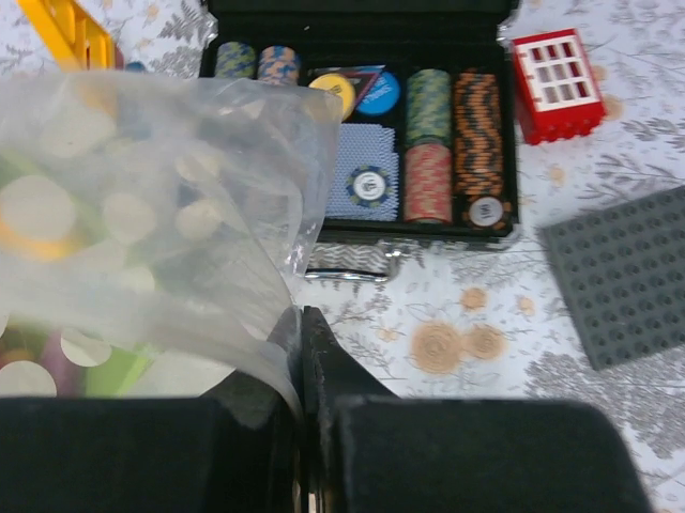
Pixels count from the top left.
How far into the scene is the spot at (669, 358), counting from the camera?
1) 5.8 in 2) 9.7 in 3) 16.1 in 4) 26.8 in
3)
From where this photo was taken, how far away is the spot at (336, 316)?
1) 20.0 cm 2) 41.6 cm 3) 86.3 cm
2)
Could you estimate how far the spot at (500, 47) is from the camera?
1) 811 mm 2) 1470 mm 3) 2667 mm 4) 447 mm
4)
